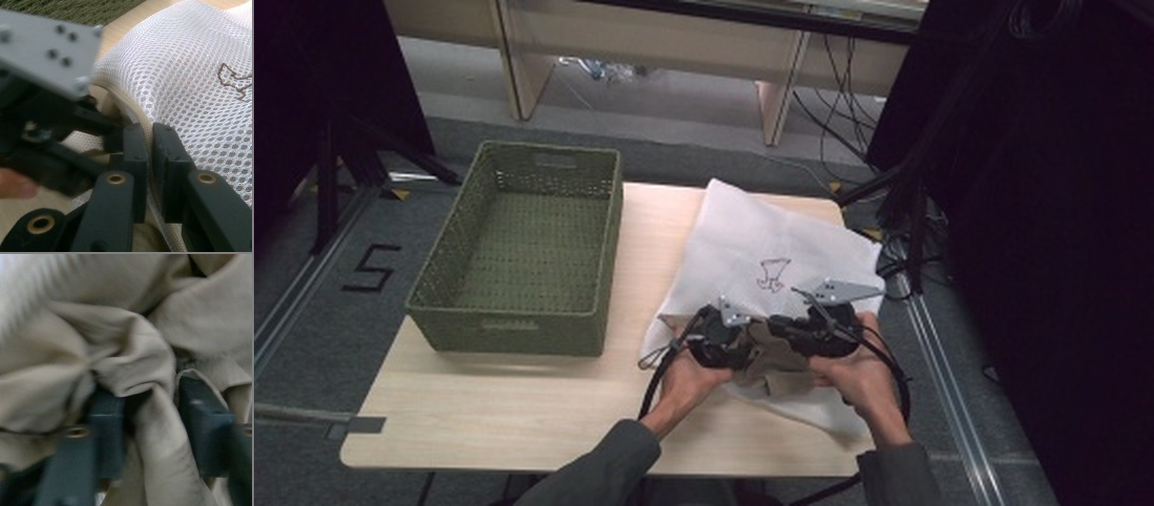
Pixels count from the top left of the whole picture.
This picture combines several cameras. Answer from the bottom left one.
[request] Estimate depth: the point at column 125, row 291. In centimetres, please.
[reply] around 8.4cm
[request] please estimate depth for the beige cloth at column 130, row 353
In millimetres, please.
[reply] around 83mm
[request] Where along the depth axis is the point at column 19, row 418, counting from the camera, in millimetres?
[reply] around 84mm
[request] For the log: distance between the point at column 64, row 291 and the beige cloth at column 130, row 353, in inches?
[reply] around 1.2in
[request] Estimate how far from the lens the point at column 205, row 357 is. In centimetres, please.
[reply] around 9.5cm
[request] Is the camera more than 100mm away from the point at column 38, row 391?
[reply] no
